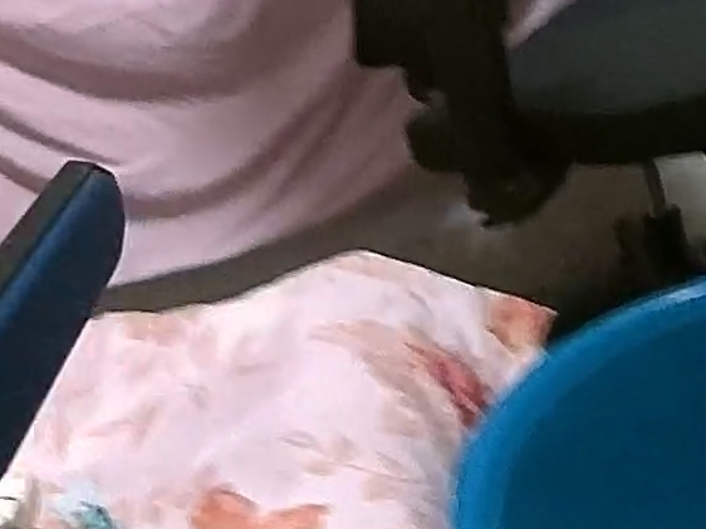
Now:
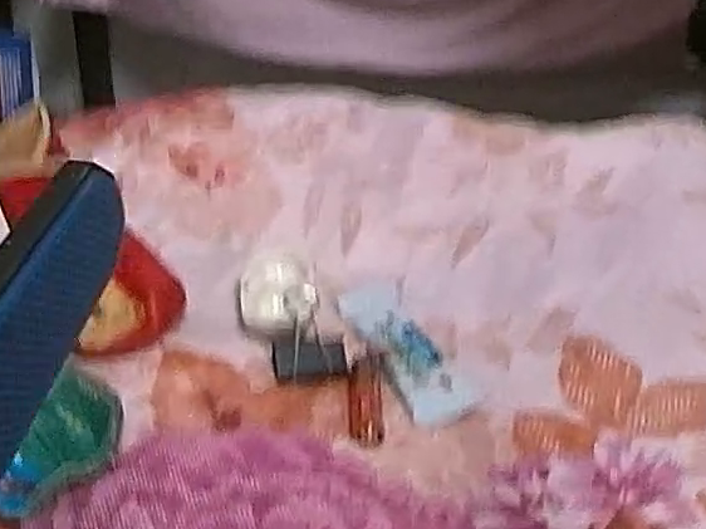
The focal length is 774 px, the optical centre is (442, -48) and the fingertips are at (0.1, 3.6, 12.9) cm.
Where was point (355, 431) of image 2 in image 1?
out of view
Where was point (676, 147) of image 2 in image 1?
[320, 288]
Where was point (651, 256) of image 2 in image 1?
[276, 402]
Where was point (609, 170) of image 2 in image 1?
[253, 329]
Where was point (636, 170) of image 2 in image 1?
[278, 322]
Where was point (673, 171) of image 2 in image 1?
[308, 314]
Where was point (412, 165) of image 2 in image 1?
[102, 371]
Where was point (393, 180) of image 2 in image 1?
[89, 388]
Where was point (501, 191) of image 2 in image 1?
[169, 375]
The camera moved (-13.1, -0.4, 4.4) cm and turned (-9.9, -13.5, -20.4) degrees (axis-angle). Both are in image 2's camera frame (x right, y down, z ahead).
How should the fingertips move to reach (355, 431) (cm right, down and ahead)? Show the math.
In image 1: out of view, so can't triangulate
Depth ~ 19.8 cm
Right of the camera ~ -2.6 cm
Down from the camera ~ 14.3 cm
Offset = (right, down, depth) - fingertips = (-2.6, 14.3, 19.8) - (0.1, 3.6, 12.9) = (-2.7, 10.7, 6.9) cm
Would the fingertips close on that exact spot? no
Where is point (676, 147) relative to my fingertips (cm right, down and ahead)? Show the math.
In image 1: (320, 288)
Lens distortion: too large to triangulate
Depth ~ 35.0 cm
Right of the camera ~ 11.2 cm
Down from the camera ~ 9.3 cm
Offset = (right, down, depth) - fingertips = (11.2, 9.3, 35.0) - (0.1, 3.6, 12.9) = (11.1, 5.7, 22.1) cm
Would the fingertips close on that exact spot? no
